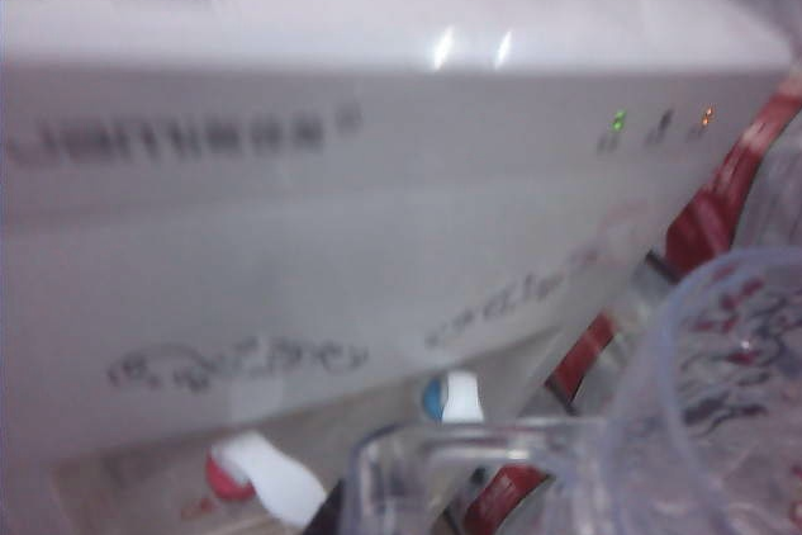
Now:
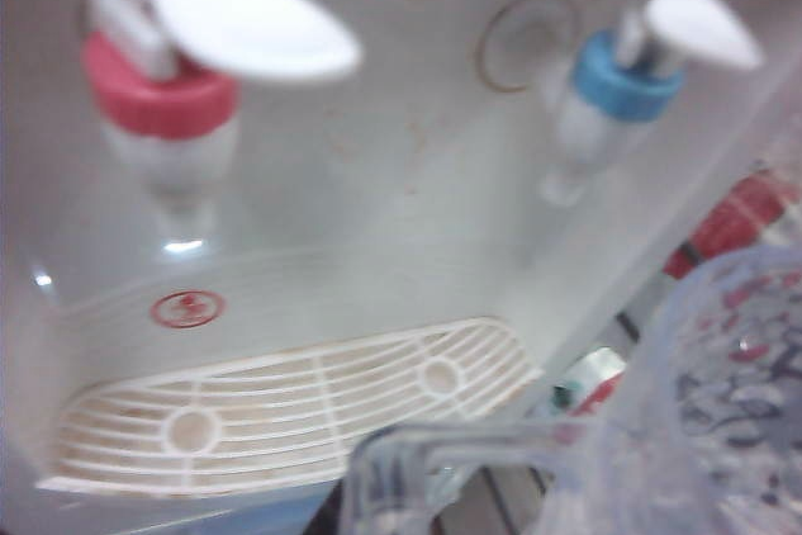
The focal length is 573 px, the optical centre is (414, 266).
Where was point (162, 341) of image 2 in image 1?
[183, 526]
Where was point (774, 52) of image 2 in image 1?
[524, 364]
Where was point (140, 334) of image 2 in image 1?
[170, 525]
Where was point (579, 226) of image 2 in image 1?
hidden
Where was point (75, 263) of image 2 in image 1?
[142, 501]
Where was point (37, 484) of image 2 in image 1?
out of view
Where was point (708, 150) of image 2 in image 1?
[507, 394]
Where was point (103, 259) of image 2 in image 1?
[158, 495]
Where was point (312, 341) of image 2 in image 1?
hidden
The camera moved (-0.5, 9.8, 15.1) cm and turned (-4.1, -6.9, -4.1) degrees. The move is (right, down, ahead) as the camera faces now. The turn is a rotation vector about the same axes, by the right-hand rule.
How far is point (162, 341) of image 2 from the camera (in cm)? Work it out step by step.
In image 1: (183, 526)
Lens distortion: small
Corrected for the turn = (183, 526) rotated by (4.1, 6.9, 4.1) degrees = (250, 455)
Disparity in y = 455 − 341 = 114 px
Pixels from centre = 455 − 266 = 189 px
Depth = (focal length × move down − pixels from centre × move ahead) ÷ disparity = (573 × 9.8 − 189 × 15.1) ÷ 114 = (5615.4 − 2853.9) ÷ 114 = 2761.5 ÷ 114 = 24.2 cm
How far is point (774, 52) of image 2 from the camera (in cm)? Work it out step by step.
In image 1: (524, 364)
Lens distortion: small
Corrected for the turn = (524, 364) rotated by (4.1, 6.9, 4.1) degrees = (590, 335)
Disparity in y = 335 − 52 = 283 px
Pixels from centre = 335 − 266 = 69 px
Depth = (focal length × move down − pixels from centre × move ahead) ÷ disparity = (573 × 9.8 − 69 × 15.1) ÷ 283 = (5615.4 − 1041.9) ÷ 283 = 4573.5 ÷ 283 = 16.2 cm
